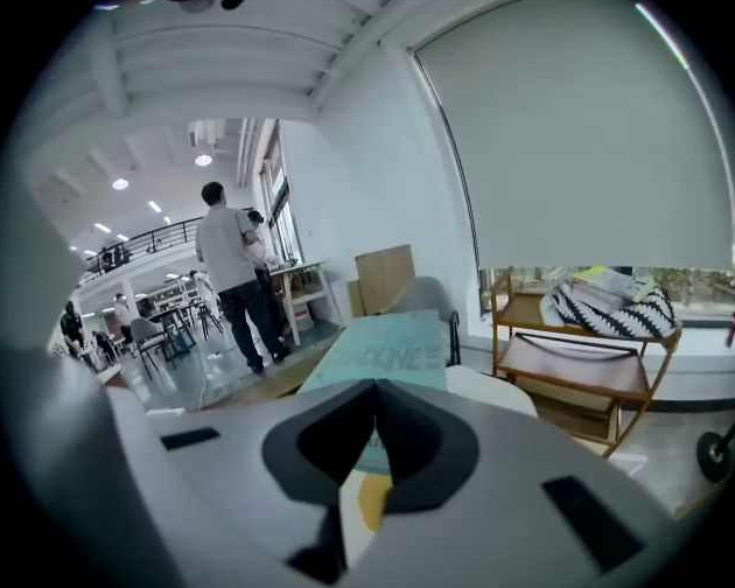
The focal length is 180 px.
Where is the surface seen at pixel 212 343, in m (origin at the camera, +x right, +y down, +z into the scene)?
(-2.575, 0.818, 2.363)

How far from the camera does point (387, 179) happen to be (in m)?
1.130

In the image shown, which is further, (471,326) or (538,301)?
(471,326)

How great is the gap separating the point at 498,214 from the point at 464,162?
0.382m

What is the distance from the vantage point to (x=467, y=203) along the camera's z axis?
0.935 meters

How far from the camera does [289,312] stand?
5.125 feet

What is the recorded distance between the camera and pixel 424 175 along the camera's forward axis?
0.924m

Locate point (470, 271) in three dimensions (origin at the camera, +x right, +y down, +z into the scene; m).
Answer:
(0.623, -0.139, 0.971)

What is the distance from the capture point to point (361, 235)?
1.519 meters

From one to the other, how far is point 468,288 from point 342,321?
1.311 metres

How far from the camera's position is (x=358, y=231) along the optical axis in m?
1.535

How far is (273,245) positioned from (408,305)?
5287 millimetres

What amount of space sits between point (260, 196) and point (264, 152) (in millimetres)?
1535

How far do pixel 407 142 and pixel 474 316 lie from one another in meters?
1.203

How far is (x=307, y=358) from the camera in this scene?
1.552 metres

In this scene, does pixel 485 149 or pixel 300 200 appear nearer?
pixel 485 149

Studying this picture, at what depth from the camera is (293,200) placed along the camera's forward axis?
2528 millimetres

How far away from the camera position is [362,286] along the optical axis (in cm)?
166.4

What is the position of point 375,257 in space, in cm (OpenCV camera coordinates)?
(6.1, -30.1, 142.6)

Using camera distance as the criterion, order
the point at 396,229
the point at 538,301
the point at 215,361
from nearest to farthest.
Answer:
the point at 538,301 → the point at 396,229 → the point at 215,361

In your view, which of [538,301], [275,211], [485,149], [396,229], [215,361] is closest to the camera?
[538,301]

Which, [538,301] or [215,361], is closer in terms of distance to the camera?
[538,301]

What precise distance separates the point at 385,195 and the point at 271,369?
5.552 ft
